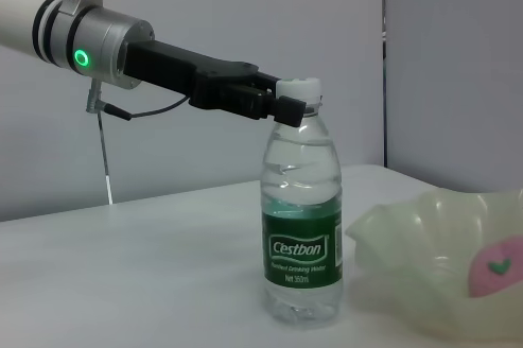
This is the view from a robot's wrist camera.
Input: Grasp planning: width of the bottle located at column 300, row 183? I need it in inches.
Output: Close to 2.2 inches.
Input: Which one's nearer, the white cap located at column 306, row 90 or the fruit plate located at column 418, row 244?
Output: The white cap, I think.
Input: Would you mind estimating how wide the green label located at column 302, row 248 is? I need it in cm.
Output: Approximately 5.5 centimetres.
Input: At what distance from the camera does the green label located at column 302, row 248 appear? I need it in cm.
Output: 45.7 centimetres from the camera.
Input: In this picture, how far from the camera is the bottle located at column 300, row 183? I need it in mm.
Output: It's roughly 450 millimetres from the lens.
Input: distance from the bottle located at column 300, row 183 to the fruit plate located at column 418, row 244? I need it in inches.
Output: Estimated: 6.6 inches.
